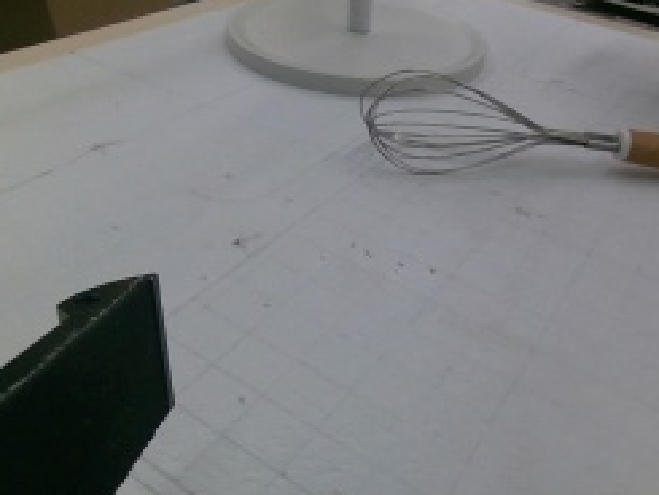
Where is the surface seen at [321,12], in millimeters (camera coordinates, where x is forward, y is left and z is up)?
(514, 5, 203)

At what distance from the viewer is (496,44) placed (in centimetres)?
52.2

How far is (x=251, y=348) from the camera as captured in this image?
0.725 feet

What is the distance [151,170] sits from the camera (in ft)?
1.05

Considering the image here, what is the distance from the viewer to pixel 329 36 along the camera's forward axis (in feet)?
1.54

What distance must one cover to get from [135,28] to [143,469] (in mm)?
410

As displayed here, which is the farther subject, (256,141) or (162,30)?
(162,30)

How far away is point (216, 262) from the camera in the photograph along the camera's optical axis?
261 mm

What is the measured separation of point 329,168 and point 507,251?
112mm

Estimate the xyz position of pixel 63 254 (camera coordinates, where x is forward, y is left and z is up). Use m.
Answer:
(0.261, 0.112, -0.003)

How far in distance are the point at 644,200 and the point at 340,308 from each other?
0.672 ft

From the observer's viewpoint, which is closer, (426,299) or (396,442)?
(396,442)

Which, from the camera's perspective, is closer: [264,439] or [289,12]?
[264,439]

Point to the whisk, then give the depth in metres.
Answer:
(571,143), 0.350 metres

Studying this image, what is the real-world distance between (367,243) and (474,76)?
240 millimetres

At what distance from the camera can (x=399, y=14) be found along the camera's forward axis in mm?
521

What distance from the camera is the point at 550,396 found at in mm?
207

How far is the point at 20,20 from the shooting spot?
1509 mm
